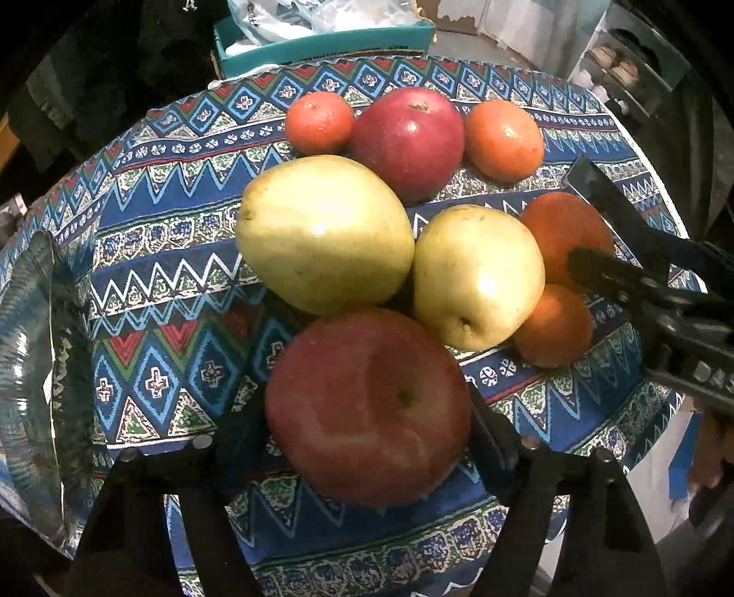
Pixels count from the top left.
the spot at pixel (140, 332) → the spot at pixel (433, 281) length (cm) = 14.9
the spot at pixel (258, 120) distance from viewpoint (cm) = 17.2
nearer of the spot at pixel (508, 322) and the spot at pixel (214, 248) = spot at pixel (508, 322)
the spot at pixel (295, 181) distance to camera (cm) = 9.4
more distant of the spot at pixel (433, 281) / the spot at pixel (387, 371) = spot at pixel (433, 281)
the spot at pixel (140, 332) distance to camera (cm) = 11.6
